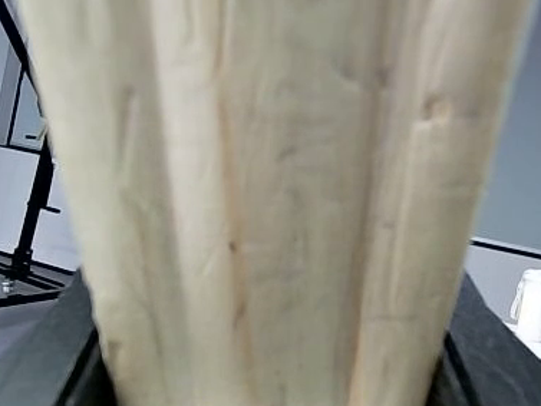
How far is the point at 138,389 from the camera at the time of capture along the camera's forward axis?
0.062 m

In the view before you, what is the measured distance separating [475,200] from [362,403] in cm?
3.3

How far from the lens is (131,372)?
6.1cm

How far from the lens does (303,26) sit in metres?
0.042

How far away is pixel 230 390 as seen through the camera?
0.061m

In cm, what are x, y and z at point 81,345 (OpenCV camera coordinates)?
(-2.7, 2.0, 6.2)

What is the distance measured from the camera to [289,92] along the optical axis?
45 millimetres

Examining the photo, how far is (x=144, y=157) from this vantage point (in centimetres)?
4.9

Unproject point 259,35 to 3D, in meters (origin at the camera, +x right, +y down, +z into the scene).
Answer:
(-0.001, -0.016, 0.043)

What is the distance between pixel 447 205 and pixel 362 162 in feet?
0.039

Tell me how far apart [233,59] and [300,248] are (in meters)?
0.023

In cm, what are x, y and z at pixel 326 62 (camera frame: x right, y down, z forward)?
(0.6, -1.4, 4.4)

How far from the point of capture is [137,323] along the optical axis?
0.058 meters

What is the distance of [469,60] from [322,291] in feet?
0.102

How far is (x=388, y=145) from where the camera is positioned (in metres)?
0.047

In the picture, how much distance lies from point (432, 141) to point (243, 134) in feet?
0.068

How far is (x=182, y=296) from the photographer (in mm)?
55

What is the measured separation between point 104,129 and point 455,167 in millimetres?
39
